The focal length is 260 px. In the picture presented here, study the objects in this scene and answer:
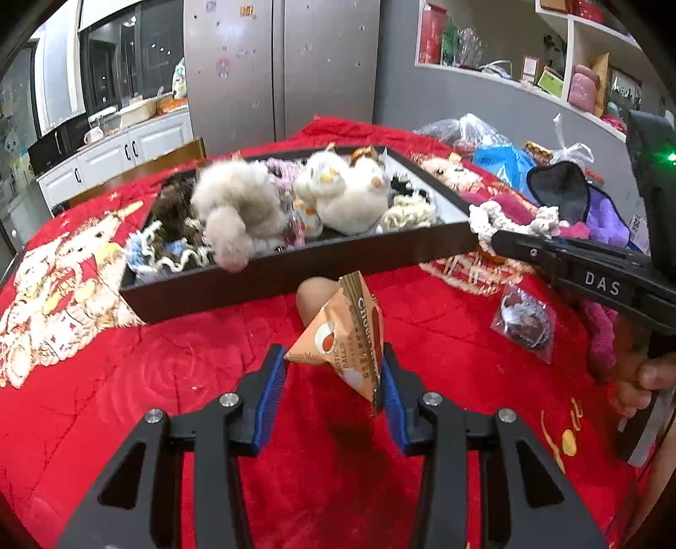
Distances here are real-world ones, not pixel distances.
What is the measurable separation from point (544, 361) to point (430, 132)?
0.657m

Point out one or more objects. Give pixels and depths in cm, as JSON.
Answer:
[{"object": "red bench", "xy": [169, 380], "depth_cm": 13.3}, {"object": "triangular snack pack", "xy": [349, 342], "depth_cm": 9.1}]

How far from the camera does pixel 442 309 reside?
18.0 cm

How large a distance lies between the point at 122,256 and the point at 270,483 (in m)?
0.260

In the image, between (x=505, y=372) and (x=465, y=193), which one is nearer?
(x=505, y=372)

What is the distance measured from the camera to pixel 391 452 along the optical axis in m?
0.113

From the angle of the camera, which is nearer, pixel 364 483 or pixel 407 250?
pixel 364 483

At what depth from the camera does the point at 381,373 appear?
0.304 feet

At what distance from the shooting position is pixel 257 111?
94.5 centimetres

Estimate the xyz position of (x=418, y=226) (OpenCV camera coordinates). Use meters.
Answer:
(0.065, -0.041, 0.182)

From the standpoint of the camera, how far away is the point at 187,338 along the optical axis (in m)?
0.157

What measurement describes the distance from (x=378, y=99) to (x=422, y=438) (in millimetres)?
1455

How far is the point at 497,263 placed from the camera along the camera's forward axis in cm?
21.8

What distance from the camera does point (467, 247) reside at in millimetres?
219

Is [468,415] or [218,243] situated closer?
[468,415]

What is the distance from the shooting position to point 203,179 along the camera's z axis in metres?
0.155

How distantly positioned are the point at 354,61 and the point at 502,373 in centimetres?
132.0

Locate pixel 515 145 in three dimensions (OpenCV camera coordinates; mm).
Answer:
(553, -414, 552)
